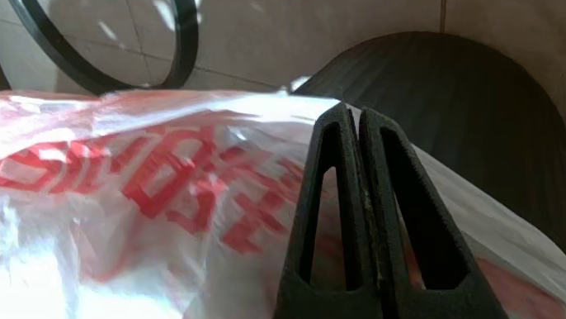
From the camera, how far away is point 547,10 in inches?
11.46

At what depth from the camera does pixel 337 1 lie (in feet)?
1.156

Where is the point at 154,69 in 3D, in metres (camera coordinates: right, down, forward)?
(-0.127, -0.090, 0.537)

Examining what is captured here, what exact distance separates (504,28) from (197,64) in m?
0.266

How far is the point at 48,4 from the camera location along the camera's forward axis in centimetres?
59.6

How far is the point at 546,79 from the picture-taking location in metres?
0.314

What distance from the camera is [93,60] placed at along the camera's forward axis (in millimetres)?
601

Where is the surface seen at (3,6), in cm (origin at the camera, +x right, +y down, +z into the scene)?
(-33.3, -18.3, 65.3)

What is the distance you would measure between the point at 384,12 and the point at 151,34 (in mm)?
252

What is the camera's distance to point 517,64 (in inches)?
12.47

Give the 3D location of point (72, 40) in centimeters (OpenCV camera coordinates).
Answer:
(-23.5, -13.4, 60.8)

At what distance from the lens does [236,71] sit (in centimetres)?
45.0

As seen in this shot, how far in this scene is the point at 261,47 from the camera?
1.368 feet

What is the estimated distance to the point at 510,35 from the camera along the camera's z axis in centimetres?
31.0
